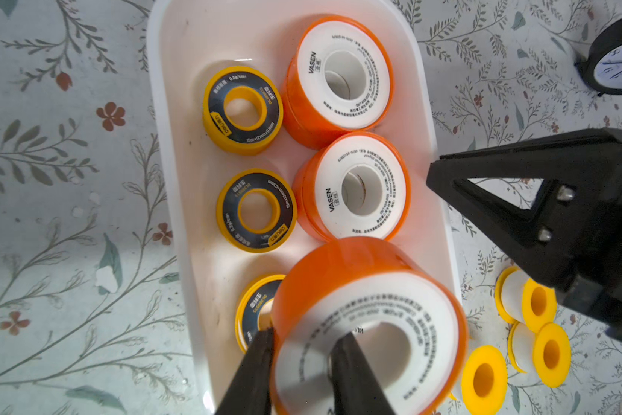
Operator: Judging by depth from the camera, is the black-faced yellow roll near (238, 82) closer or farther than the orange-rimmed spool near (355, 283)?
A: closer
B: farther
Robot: B
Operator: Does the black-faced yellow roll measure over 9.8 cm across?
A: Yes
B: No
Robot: B
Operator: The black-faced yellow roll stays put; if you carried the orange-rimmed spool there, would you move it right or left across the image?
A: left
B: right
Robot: A
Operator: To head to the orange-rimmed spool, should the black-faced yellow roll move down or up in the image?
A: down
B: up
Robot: A
